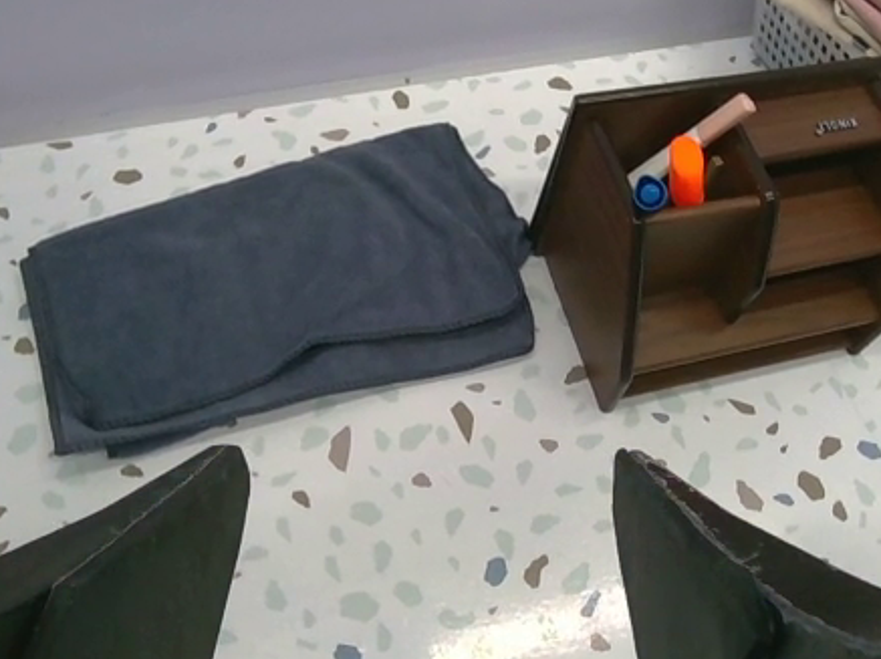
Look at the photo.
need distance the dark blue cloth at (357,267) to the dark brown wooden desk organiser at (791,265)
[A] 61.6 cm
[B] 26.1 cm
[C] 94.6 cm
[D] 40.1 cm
B
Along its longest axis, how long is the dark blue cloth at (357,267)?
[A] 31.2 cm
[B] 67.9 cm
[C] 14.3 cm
A
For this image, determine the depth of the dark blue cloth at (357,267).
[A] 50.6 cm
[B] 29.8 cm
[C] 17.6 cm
A
